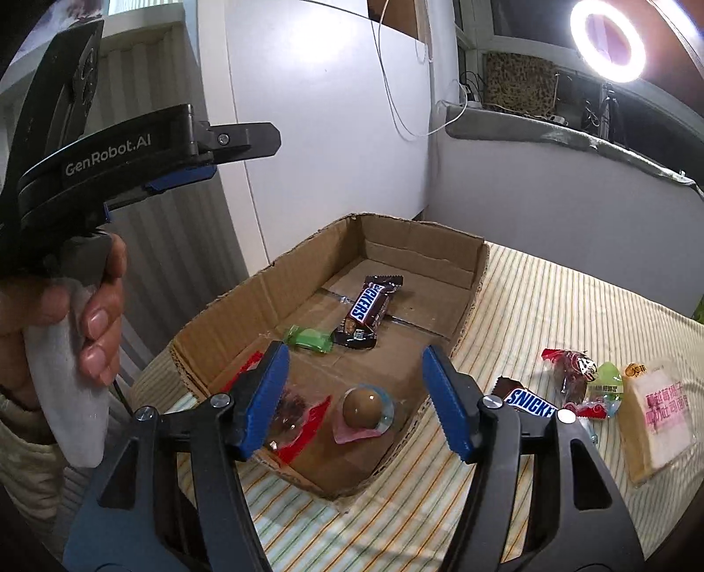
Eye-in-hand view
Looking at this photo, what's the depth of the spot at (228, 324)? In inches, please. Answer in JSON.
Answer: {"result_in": 8.1}
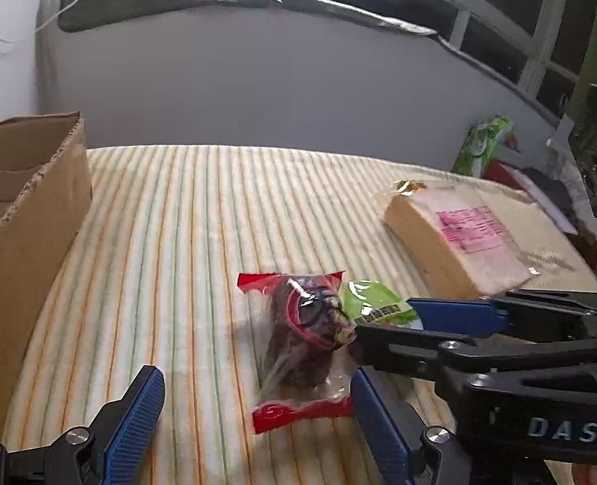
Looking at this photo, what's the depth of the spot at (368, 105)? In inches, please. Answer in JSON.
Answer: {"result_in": 28.4}
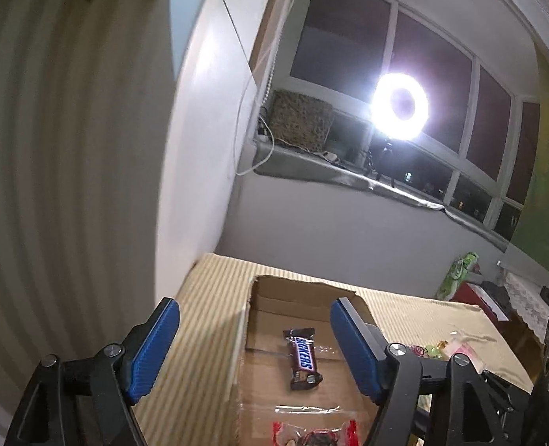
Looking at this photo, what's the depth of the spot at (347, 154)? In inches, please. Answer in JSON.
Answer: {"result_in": 57.6}
